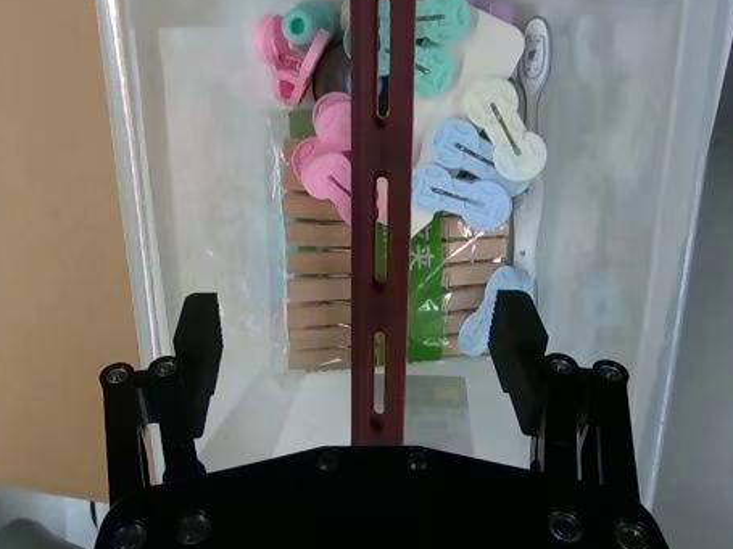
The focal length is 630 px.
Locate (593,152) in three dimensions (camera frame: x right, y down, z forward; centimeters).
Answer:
(11.6, -6.3, 33.3)

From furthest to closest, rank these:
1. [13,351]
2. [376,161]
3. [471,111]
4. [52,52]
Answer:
[13,351]
[52,52]
[471,111]
[376,161]

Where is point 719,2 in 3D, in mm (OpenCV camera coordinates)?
(98, -76, 181)

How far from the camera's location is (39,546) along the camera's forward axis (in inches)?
22.58

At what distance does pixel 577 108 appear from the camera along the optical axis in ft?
1.075

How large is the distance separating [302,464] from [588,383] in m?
0.073

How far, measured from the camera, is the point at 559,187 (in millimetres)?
345

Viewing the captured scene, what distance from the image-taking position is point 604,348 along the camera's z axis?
0.360m

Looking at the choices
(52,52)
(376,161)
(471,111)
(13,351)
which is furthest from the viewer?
(13,351)

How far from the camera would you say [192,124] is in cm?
33.2

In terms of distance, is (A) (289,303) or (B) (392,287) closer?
(B) (392,287)

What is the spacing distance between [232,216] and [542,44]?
0.184 metres

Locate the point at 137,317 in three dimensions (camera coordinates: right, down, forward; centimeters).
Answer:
(-8.7, 1.7, 23.5)

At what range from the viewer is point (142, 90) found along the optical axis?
20.6 cm

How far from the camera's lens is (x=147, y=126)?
21.1cm

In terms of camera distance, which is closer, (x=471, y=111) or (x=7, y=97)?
(x=471, y=111)

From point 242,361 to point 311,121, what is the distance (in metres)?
0.147

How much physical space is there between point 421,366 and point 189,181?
17.0cm

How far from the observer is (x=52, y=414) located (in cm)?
49.4

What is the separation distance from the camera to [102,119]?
1.333ft

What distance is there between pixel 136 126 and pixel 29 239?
0.290 meters

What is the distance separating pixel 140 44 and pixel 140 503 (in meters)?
0.153

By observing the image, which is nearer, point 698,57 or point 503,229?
point 698,57
